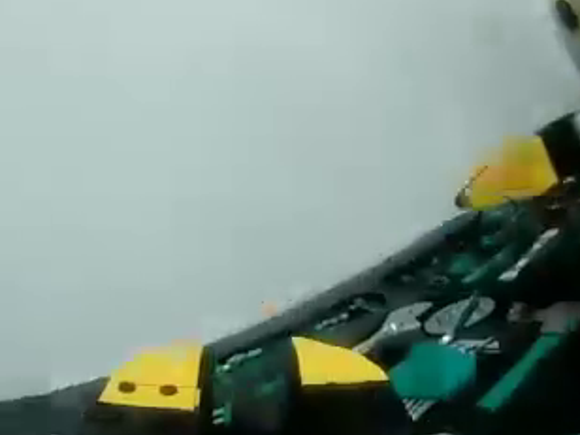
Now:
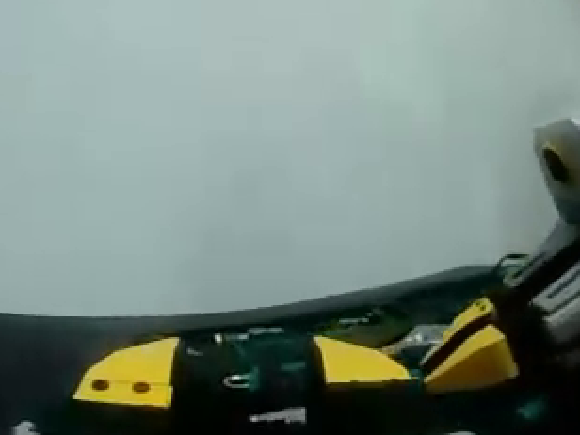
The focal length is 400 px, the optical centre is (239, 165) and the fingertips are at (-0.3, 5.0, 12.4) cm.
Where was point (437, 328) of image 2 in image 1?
[415, 309]
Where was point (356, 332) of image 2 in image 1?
[335, 331]
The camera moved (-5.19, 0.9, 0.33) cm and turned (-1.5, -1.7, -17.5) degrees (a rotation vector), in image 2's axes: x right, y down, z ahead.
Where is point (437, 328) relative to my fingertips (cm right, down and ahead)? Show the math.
Match in image 1: (415, 309)
Lens distortion: too large to triangulate
Depth by eye ≈ 29.1 cm
Right of the camera ≈ 17.0 cm
Down from the camera ≈ 14.0 cm
Offset = (right, down, depth) − fingertips = (17.0, 14.0, 29.1) − (-0.3, 5.0, 12.4) = (17.3, 9.0, 16.7) cm
Between the fingers? no
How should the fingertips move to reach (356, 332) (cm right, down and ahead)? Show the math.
Match in image 1: (335, 331)
Lens distortion: too large to triangulate
Depth by eye ≈ 31.9 cm
Right of the camera ≈ 10.3 cm
Down from the camera ≈ 14.7 cm
Offset = (right, down, depth) − fingertips = (10.3, 14.7, 31.9) − (-0.3, 5.0, 12.4) = (10.6, 9.7, 19.5) cm
Between the fingers? no
